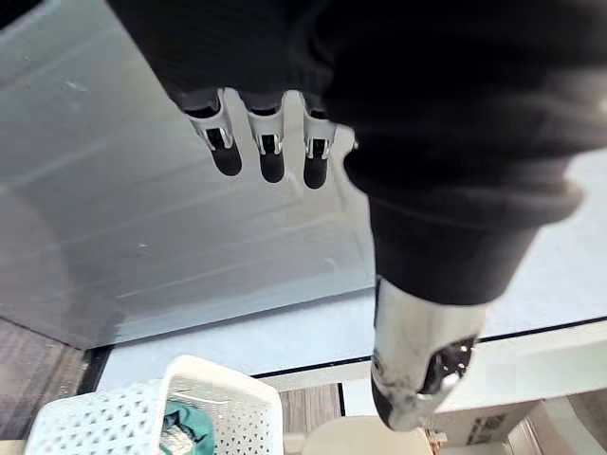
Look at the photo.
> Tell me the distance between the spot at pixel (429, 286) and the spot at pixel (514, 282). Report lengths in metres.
0.643 metres
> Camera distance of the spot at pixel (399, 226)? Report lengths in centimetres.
6.6 centimetres
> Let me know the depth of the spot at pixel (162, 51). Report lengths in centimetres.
6.5 centimetres
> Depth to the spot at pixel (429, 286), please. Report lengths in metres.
0.073 metres
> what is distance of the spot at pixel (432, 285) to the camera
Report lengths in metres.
0.072 metres
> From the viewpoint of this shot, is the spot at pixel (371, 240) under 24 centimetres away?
no
